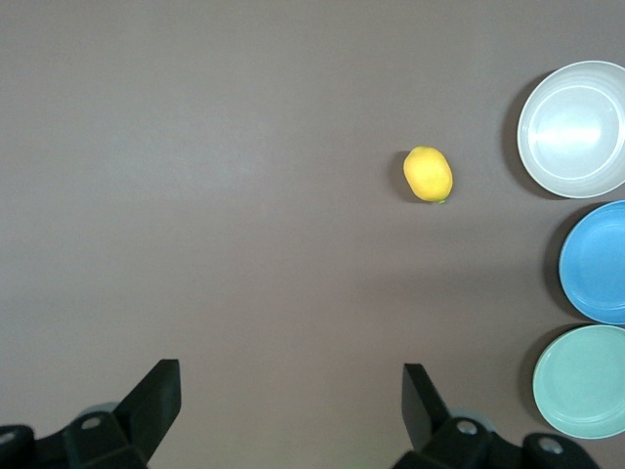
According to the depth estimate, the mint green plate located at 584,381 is 62.5 centimeters from the camera.
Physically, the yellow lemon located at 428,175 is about 9.1 centimeters in length.
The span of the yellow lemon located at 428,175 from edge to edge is 6.4 centimeters.
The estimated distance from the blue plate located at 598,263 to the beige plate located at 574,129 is 21.5 centimeters.
